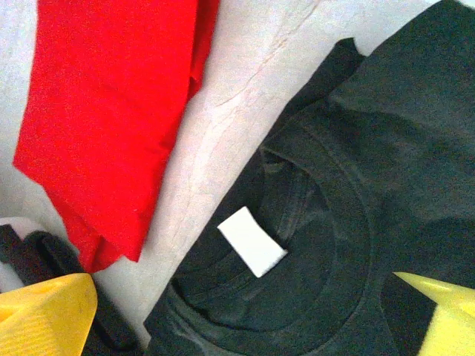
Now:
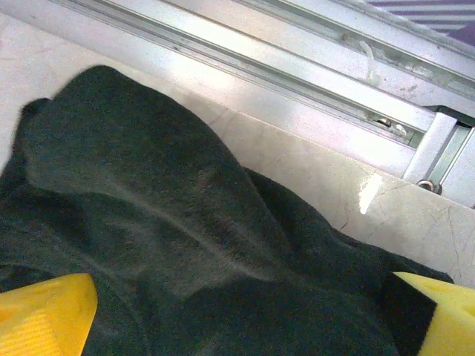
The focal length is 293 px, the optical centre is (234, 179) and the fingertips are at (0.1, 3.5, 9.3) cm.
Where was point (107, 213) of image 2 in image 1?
[385, 132]
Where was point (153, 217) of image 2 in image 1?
[434, 140]
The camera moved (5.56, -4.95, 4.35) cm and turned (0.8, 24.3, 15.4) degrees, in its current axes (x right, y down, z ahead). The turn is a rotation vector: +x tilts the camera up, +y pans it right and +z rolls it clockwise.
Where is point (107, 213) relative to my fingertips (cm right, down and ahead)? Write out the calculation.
In image 1: (385, 132)
Lens distortion: small
With the camera's turn undone = (385, 132) rotated by (-0.8, -24.3, -15.4) degrees = (235, 122)
Parallax in x = 235 − 107 = 128 px
Pixels from centre = 235 − 234 = 1 px
Depth = (focal length × move right − pixels from centre × move ahead) ÷ parallax = (293 × 5.56 − 1 × 4.35) ÷ 128 = (1629.08 − 4.35) ÷ 128 = 1624.73 ÷ 128 = 12.7 cm
Right of the camera = (x − centre x) × depth ÷ focal length = (107 − 234) × 12.7 ÷ 293 = -5.5 cm
Down from the camera = (y − centre y) × depth ÷ focal length = (213 − 179) × 12.7 ÷ 293 = 1.5 cm
Offset = (right, down, depth) − fingertips = (-5.5, 1.5, 12.7) − (0.1, 3.5, 9.3) = (-5.6, -2.0, 3.4) cm
Between the fingers? no
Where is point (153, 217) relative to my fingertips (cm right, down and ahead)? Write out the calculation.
In image 1: (434, 140)
Lens distortion: small
With the camera's turn undone = (434, 140) rotated by (-0.8, -24.3, -15.4) degrees = (273, 121)
Parallax in x = 273 − 153 = 120 px
Pixels from centre = 273 − 234 = 39 px
Depth = (focal length × move right − pixels from centre × move ahead) ÷ parallax = (293 × 5.56 − 39 × 4.35) ÷ 120 = (1629.08 − 169.65) ÷ 120 = 1459.43 ÷ 120 = 12.2 cm
Right of the camera = (x − centre x) × depth ÷ focal length = (153 − 234) × 12.2 ÷ 293 = -3.4 cm
Down from the camera = (y − centre y) × depth ÷ focal length = (217 − 179) × 12.2 ÷ 293 = 1.6 cm
Offset = (right, down, depth) − fingertips = (-3.4, 1.6, 12.2) − (0.1, 3.5, 9.3) = (-3.5, -1.9, 2.9) cm
Between the fingers? no
